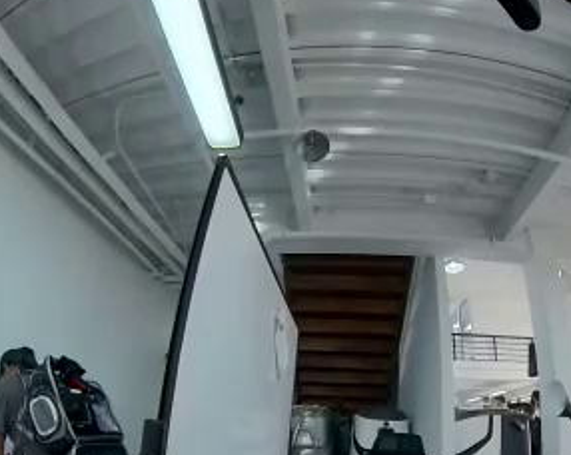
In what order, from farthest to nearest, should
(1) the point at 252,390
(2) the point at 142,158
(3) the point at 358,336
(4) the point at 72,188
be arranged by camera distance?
1. (3) the point at 358,336
2. (2) the point at 142,158
3. (4) the point at 72,188
4. (1) the point at 252,390

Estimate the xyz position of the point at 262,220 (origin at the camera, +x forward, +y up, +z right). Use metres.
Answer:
(2.754, 0.065, -0.201)

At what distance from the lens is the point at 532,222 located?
223.8 centimetres

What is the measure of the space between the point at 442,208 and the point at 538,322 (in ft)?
4.044

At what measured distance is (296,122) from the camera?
1.833 meters

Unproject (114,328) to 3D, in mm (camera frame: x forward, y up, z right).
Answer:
(2534, -828, -1610)

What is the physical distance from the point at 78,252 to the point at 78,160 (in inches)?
30.65

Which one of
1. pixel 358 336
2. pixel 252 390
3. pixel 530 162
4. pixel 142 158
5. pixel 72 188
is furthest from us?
pixel 358 336

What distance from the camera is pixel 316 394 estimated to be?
3.307 m

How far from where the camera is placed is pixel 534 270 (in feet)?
6.912

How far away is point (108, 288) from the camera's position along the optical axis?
2562mm

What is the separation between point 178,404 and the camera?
433mm

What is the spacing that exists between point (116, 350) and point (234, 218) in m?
2.495

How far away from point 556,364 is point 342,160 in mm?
2164

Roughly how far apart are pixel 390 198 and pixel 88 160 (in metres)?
2.132

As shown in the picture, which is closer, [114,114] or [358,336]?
[114,114]

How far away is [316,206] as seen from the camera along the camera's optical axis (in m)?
2.597

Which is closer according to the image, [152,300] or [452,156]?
[452,156]

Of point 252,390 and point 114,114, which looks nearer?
point 252,390

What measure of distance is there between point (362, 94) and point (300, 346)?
8.462 feet

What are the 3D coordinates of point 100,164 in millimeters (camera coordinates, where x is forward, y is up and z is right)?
(1947, 473, -1191)

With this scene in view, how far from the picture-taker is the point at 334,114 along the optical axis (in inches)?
76.86

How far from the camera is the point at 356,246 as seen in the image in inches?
99.37
